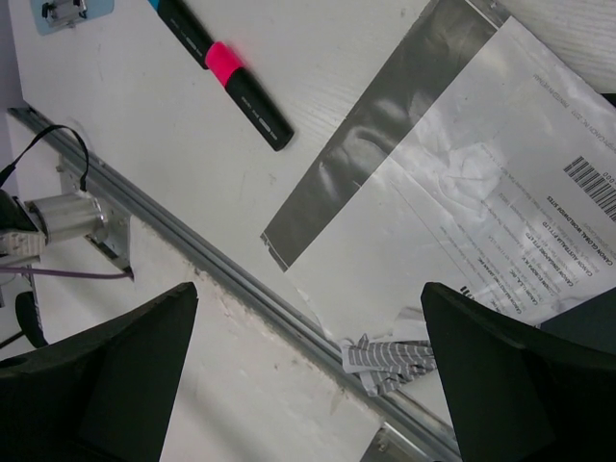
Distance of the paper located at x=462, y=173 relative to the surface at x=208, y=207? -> about 28 centimetres
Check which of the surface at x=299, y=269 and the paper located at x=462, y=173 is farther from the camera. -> the surface at x=299, y=269
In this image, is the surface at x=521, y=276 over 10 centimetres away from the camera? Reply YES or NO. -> YES
